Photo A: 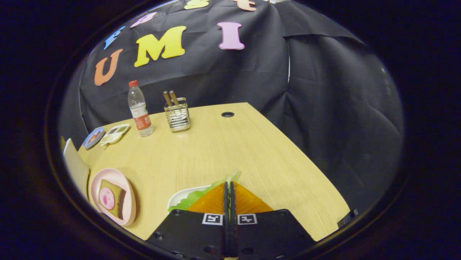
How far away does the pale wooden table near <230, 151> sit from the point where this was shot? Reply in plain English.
I'd say 297 mm.
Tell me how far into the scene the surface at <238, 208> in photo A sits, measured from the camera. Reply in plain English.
The camera is 81 mm from the surface at <238, 208> in photo A.
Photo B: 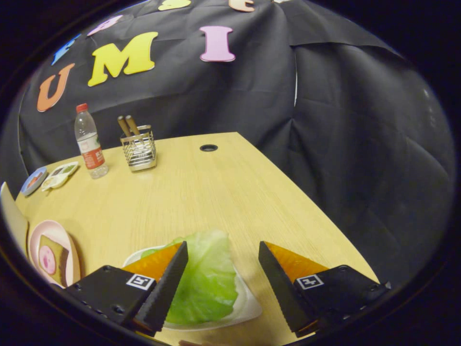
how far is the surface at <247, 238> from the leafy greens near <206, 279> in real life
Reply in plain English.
That's roughly 90 mm.
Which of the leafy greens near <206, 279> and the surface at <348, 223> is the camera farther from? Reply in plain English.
The surface at <348, 223>, it's more distant.
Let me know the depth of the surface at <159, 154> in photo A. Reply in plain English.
I'd say 272 mm.
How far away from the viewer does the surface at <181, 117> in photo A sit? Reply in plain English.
Depth: 382 mm.
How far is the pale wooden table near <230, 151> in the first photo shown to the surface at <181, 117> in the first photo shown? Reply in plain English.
My estimate is 229 mm.
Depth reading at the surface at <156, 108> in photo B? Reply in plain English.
The depth is 596 mm.
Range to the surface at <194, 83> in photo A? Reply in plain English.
636 mm, roughly.
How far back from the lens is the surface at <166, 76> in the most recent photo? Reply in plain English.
Around 521 mm.
